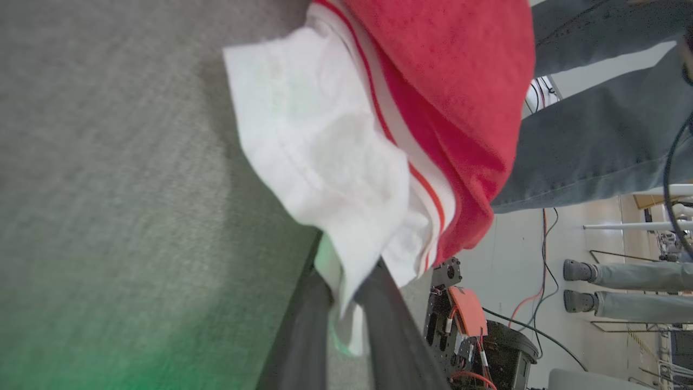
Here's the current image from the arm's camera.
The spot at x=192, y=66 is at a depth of 8.1 centimetres.
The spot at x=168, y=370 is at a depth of 7.3 centimetres.
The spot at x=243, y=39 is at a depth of 9.1 centimetres.
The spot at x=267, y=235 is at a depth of 9.1 centimetres.
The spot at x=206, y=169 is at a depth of 8.1 centimetres.
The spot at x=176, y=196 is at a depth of 7.6 centimetres.
